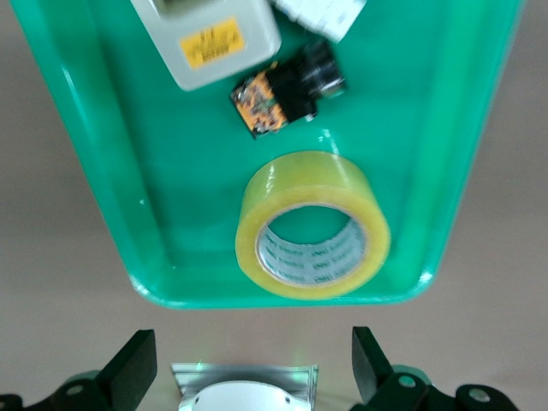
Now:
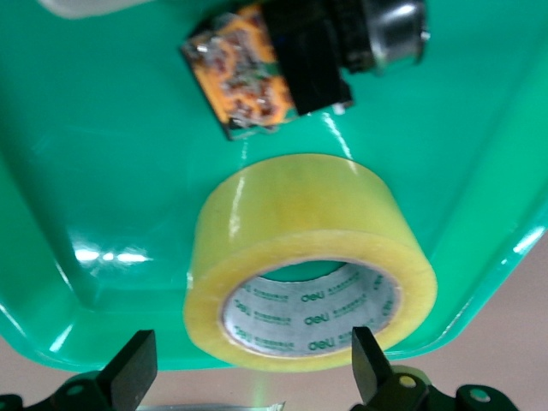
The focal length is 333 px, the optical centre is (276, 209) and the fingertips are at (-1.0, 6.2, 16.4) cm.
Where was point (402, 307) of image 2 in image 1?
[370, 244]
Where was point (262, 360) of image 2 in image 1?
[283, 286]
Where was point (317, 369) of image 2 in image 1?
[322, 298]
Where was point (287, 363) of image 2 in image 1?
[300, 291]
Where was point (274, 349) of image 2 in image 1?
[291, 280]
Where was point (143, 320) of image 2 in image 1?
[208, 274]
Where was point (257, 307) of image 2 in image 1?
[281, 256]
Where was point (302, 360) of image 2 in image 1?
[311, 289]
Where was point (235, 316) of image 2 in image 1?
[266, 254]
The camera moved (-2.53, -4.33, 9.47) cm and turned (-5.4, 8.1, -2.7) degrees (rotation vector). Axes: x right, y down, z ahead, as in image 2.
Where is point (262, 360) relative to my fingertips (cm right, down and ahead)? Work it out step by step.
Same point in image 1: (283, 286)
Lens distortion: small
Without the rotation = (283, 286) rotated by (5.4, -8.1, 2.7) degrees = (233, 253)
Disparity in y = 253 − 360 = -107 px
Pixels from centre = 253 − 209 = 44 px
Depth = (focal length × move down − pixels from centre × move ahead) ÷ disparity = (333 × (-4.33) − 44 × 9.47) ÷ (-107) = (-1441.89 − 416.68) ÷ (-107) = -1858.57 ÷ (-107) = 17.4 cm
Right of the camera = (x − centre x) × depth ÷ focal length = (262 − 276) × 17.4 ÷ 333 = -0.7 cm
Down from the camera = (y − centre y) × depth ÷ focal length = (360 − 209) × 17.4 ÷ 333 = 7.9 cm
From the fingertips = (right, down, depth) − fingertips = (-0.7, 7.9, 17.4) − (-1.0, 6.2, 16.4) = (0.3, 1.7, 1.0) cm
Between the fingers? no
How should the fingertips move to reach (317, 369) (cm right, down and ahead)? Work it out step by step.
Same point in image 1: (322, 298)
Lens distortion: small
Without the rotation = (322, 298) rotated by (5.4, -8.1, 2.7) degrees = (271, 265)
Disparity in y = 265 − 369 = -104 px
Pixels from centre = 265 − 209 = 56 px
Depth = (focal length × move down − pixels from centre × move ahead) ÷ disparity = (333 × (-4.33) − 56 × 9.47) ÷ (-104) = (-1441.89 − 530.32) ÷ (-104) = -1972.21 ÷ (-104) = 19.0 cm
Right of the camera = (x − centre x) × depth ÷ focal length = (317 − 276) × 19.0 ÷ 333 = 2.3 cm
Down from the camera = (y − centre y) × depth ÷ focal length = (369 − 209) × 19.0 ÷ 333 = 9.1 cm
From the fingertips = (right, down, depth) − fingertips = (2.3, 9.1, 19.0) − (-1.0, 6.2, 16.4) = (3.3, 2.9, 2.6) cm
Between the fingers? no
